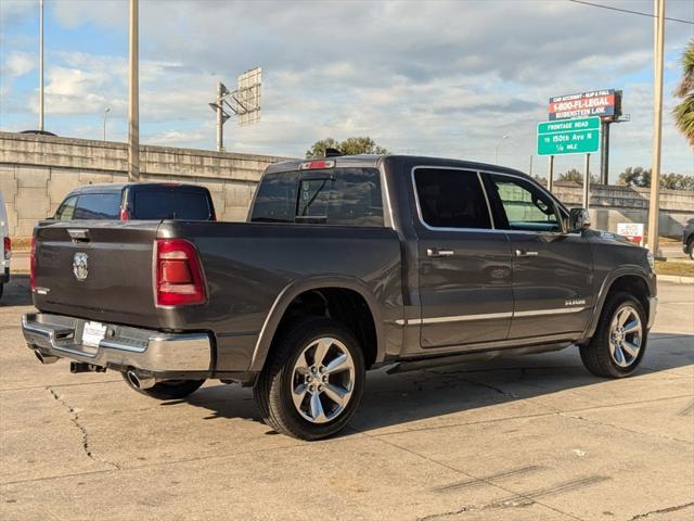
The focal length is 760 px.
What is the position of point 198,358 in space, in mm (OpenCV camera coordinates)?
(-892, 592, 4590)

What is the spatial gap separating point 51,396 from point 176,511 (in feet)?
9.58

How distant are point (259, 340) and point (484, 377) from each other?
3.33 m

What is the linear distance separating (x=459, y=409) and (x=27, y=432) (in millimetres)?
3245

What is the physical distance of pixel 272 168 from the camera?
6.64 meters

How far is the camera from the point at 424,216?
5.82 meters

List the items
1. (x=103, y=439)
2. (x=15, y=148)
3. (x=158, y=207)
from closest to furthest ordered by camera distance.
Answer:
(x=103, y=439), (x=158, y=207), (x=15, y=148)

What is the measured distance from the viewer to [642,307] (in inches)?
303

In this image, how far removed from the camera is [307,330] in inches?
201

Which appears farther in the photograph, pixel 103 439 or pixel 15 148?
pixel 15 148

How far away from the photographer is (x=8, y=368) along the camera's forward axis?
741cm

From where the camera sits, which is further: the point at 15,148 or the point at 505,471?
the point at 15,148

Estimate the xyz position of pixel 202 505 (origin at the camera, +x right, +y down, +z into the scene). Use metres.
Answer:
(-0.75, 1.27, 3.95)

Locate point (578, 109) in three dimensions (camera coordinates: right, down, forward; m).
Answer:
(12.63, -8.25, 41.53)

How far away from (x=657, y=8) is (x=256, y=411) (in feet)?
75.5

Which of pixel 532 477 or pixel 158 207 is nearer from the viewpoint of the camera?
pixel 532 477

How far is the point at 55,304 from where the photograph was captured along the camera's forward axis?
17.7 feet

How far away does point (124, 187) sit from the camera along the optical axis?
12.4m

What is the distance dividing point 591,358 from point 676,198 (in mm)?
44273

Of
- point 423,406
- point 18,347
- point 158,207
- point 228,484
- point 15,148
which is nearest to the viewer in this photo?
point 228,484

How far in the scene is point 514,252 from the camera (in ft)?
20.7

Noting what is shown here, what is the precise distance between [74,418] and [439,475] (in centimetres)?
280

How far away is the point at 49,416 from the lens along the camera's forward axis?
18.6 ft
